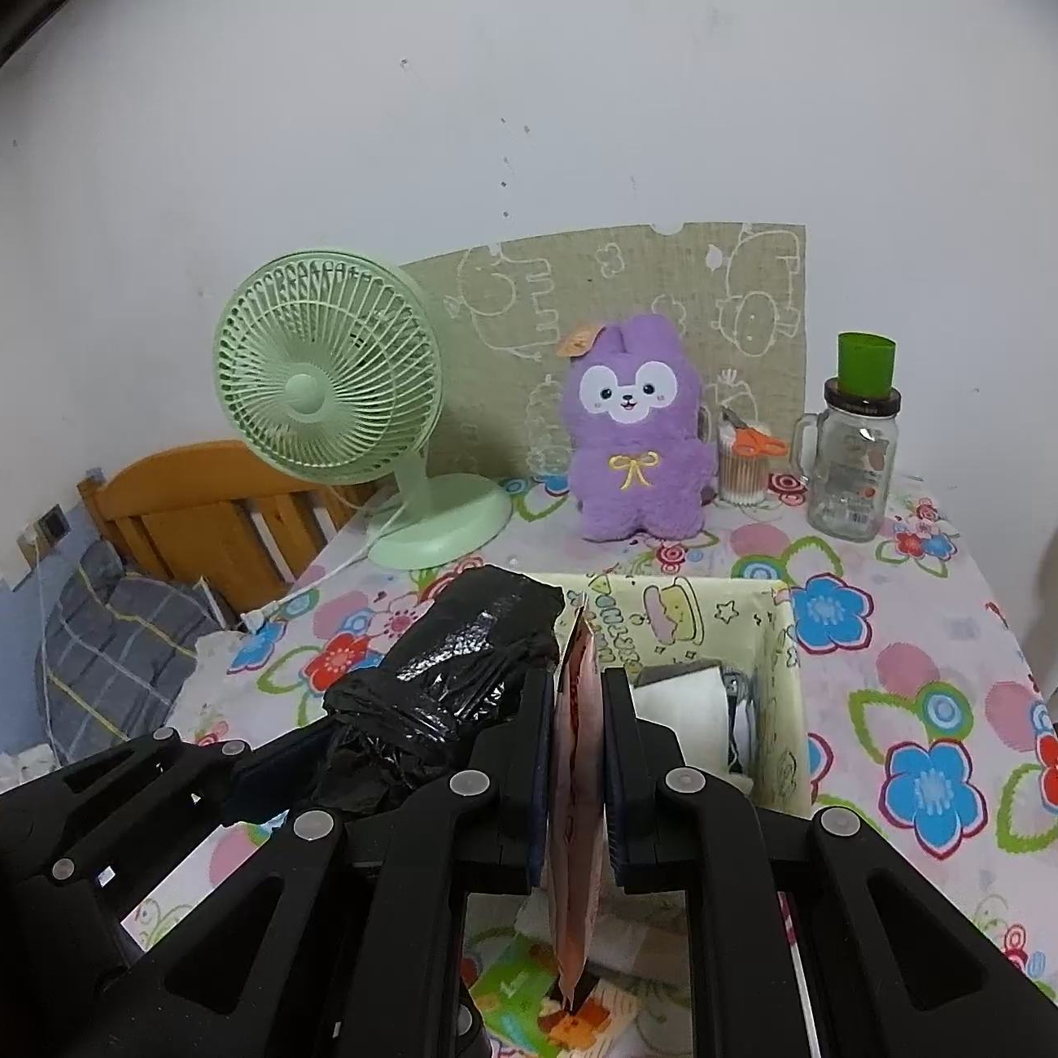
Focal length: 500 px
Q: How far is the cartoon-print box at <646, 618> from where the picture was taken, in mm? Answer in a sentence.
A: The depth is 285 mm.
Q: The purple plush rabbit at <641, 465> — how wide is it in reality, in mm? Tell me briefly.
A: Looks like 118 mm.
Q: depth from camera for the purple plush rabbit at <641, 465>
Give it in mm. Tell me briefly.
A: Maybe 438 mm.
